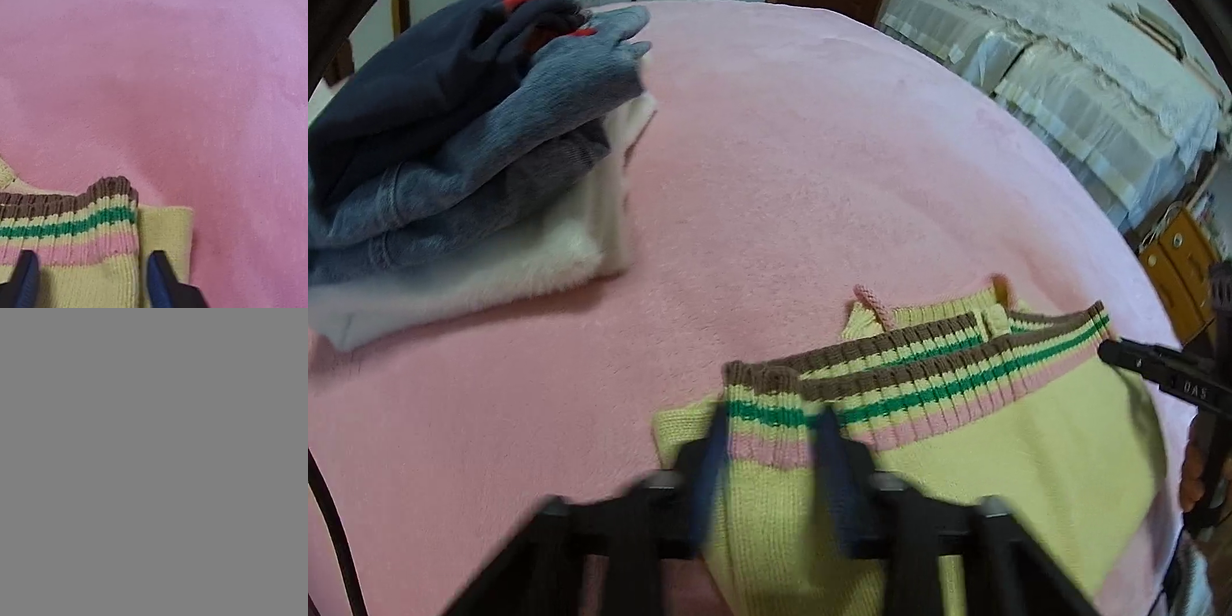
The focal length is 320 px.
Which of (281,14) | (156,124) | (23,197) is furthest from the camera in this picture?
(281,14)

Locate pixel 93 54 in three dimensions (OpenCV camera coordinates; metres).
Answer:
(-0.044, -0.076, 0.230)

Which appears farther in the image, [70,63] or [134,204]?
[70,63]

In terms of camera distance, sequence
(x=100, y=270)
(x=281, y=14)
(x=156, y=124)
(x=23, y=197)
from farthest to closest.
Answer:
(x=281, y=14) > (x=156, y=124) > (x=23, y=197) > (x=100, y=270)

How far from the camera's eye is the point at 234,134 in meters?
0.169

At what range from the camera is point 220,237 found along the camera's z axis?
0.457 feet

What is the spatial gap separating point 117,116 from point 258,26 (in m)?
0.130

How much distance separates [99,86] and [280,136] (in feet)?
0.390

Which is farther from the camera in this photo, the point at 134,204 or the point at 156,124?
the point at 156,124

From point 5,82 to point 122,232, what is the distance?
176 millimetres

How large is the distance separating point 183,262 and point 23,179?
4.01 inches

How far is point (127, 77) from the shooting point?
207 mm

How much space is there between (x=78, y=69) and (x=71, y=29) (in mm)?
62

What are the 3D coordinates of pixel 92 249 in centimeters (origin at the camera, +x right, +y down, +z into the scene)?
(-2.4, 3.8, 12.2)

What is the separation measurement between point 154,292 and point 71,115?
131 mm

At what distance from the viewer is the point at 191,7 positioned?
9.73 inches

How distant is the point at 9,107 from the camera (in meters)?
0.211

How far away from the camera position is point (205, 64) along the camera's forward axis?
0.203 m

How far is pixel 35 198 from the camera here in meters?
0.145

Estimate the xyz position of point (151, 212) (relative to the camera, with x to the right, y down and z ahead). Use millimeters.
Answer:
(-1, 25, 136)

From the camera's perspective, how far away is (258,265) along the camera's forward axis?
0.423 feet

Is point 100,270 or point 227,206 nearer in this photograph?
point 100,270

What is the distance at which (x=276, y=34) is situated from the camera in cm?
21.0
